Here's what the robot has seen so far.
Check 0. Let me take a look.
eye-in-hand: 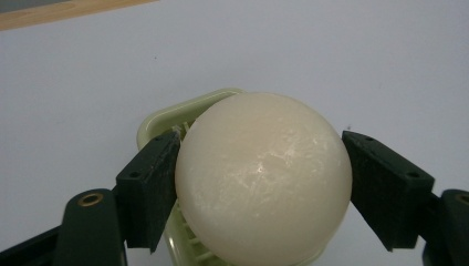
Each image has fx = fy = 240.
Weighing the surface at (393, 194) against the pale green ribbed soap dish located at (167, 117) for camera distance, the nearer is the surface at (393, 194).
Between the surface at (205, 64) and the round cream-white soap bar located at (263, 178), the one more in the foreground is the round cream-white soap bar located at (263, 178).
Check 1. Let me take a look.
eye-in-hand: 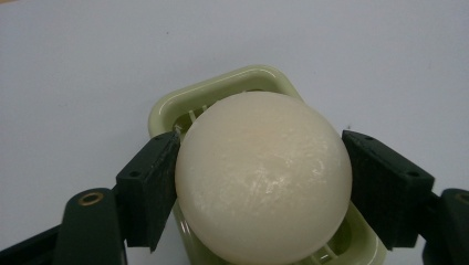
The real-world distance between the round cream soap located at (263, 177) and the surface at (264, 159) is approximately 0.6 cm.
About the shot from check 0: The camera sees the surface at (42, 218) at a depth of 15.8 cm.
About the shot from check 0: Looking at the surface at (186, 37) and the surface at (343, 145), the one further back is the surface at (186, 37).
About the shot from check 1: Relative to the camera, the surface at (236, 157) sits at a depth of 7.7 cm.
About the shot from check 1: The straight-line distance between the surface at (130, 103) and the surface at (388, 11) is 23.5 cm.
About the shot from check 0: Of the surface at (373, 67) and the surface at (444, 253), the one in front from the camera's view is the surface at (444, 253).
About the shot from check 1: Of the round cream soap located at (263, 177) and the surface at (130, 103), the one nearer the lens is the round cream soap located at (263, 177).
